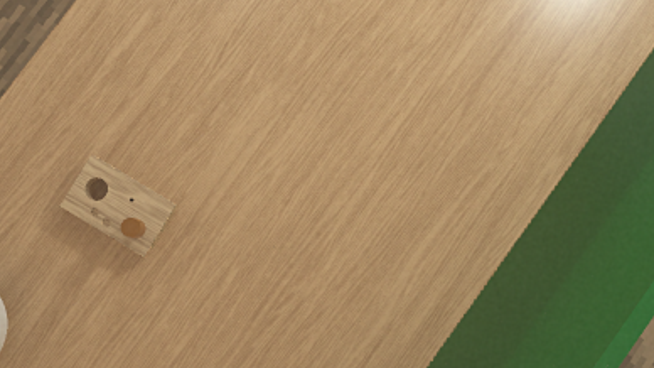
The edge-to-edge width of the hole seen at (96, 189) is 0.028 meters.
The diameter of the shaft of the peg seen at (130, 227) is 0.023 meters.
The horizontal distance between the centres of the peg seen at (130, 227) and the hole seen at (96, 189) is 0.068 meters.
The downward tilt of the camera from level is 83 deg.
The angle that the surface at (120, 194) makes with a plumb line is 89 deg.
